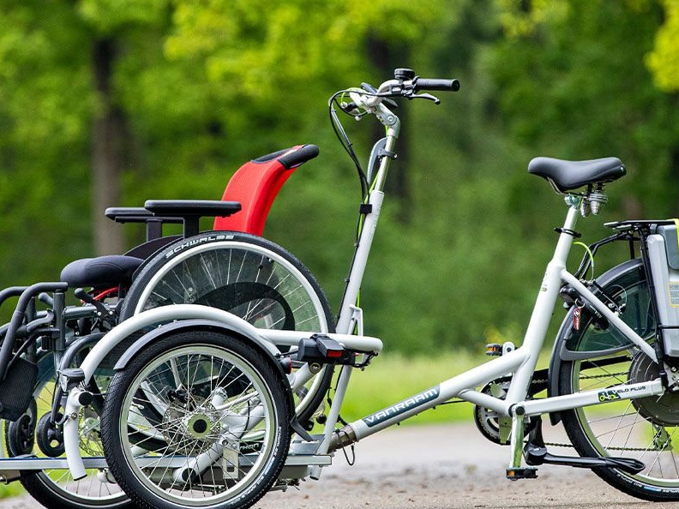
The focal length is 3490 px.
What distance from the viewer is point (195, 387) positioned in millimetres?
13164

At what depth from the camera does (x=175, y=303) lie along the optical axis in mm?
13345

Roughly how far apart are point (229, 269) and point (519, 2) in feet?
120

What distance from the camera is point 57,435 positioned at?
13.1 meters

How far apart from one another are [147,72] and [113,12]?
3581 mm

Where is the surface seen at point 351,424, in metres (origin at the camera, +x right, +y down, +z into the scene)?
(0.05, 0.67, 13.65)

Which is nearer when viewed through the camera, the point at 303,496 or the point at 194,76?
the point at 303,496

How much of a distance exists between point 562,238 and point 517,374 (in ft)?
2.14

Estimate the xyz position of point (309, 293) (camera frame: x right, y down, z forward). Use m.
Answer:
(-0.12, 0.15, 13.70)

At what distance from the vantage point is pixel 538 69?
65752mm

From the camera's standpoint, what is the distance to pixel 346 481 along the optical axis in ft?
61.1

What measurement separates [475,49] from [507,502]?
64.0 metres

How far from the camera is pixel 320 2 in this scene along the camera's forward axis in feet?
145

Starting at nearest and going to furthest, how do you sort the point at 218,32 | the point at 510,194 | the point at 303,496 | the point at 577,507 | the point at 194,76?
the point at 577,507
the point at 303,496
the point at 218,32
the point at 194,76
the point at 510,194

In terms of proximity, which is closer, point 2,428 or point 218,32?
point 2,428

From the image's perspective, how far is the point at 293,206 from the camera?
64.4m

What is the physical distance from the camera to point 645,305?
45.8 ft

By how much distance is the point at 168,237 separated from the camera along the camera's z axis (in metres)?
14.1

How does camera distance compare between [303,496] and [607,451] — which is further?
[303,496]

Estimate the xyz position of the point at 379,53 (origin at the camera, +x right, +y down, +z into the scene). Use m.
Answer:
(0.81, -4.08, 70.83)

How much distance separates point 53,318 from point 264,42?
3731 centimetres

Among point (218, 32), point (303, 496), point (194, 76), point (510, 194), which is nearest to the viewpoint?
point (303, 496)

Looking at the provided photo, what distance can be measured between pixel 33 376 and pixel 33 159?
53.0 m
